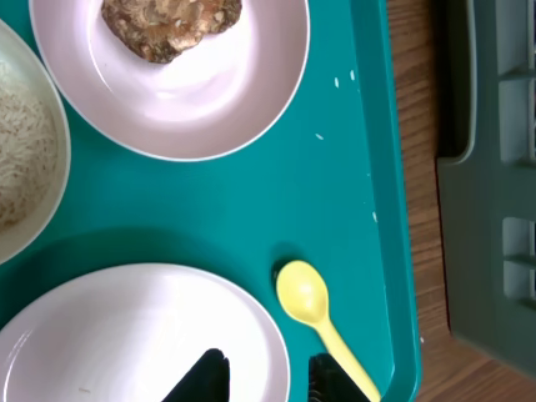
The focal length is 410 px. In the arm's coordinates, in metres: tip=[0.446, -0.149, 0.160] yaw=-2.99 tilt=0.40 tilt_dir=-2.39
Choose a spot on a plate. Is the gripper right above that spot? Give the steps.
Plate: pixel (91, 355)
Spot straight below the gripper: (179, 222)
Gap right in the picture ≈ -0.056 m
Gap up in the picture ≈ -0.078 m
Picture right, in the arm's axes = (cos(yaw), sin(yaw)) = (cos(-2.99), sin(-2.99)) = (-0.989, -0.151)
Picture up, in the arm's axes = (-sin(yaw), cos(yaw)) = (0.151, -0.989)
Move = gap right × picture right + gap up × picture up = -0.056 × (-0.989, -0.151) + (-0.078) × (0.151, -0.989) = (0.044, 0.086) m
Target = tip + move = (0.446, -0.149) + (0.044, 0.086) = (0.490, -0.063) m
Distance to move = √(0.044² + 0.086²) = 0.097 m
Lined up (within 0.02 m)? 0.097 ≥ 0.02, so no
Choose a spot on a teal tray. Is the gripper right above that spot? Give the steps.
Teal tray: pixel (245, 211)
Spot straight below the gripper: (179, 222)
Gap right in the picture ≈ 0.041 m
Gap up in the picture ≈ 0.004 m
Picture right, in the arm's axes = (cos(yaw), sin(yaw)) = (cos(-2.99), sin(-2.99)) = (-0.989, -0.151)
Picture up, in the arm's axes = (-sin(yaw), cos(yaw)) = (0.151, -0.989)
Move = gap right × picture right + gap up × picture up = 0.041 × (-0.989, -0.151) + 0.004 × (0.151, -0.989) = (-0.040, -0.010) m
Target = tip + move = (0.446, -0.149) + (-0.040, -0.010) = (0.406, -0.159) m
Distance to move = √((-0.040)² + (-0.010)²) = 0.041 m
Lined up (within 0.02 m)? 0.041 ≥ 0.02, so no
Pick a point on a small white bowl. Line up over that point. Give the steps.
Small white bowl: pixel (186, 110)
Spot straight below the gripper: (179, 222)
Gap right in the picture ≈ 0.005 m
Gap up in the picture ≈ 0.064 m
Picture right, in the arm's axes = (cos(yaw), sin(yaw)) = (cos(-2.99), sin(-2.99)) = (-0.989, -0.151)
Picture up, in the arm's axes = (-sin(yaw), cos(yaw)) = (0.151, -0.989)
Move = gap right × picture right + gap up × picture up = 0.005 × (-0.989, -0.151) + 0.064 × (0.151, -0.989) = (0.005, -0.064) m
Target = tip + move = (0.446, -0.149) + (0.005, -0.064) = (0.451, -0.213) m
Distance to move = √(0.005² + (-0.064)²) = 0.064 m
Already lined up (within 0.02 m)? 0.064 ≥ 0.02, so no
